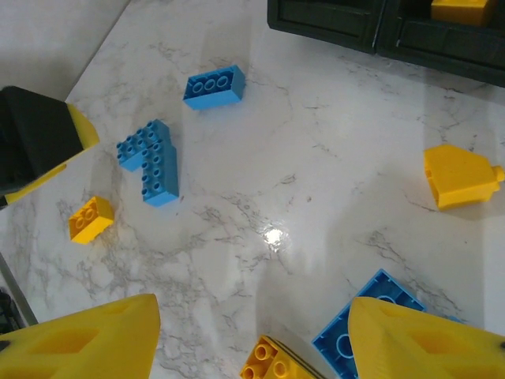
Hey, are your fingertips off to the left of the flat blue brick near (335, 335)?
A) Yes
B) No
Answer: A)
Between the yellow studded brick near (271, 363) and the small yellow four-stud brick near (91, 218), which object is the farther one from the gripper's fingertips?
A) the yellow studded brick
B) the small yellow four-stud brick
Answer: B)
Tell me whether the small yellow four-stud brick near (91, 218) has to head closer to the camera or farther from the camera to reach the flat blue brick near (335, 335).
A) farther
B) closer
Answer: B)
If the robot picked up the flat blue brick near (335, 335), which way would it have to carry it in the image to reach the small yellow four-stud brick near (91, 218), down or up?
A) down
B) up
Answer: B)
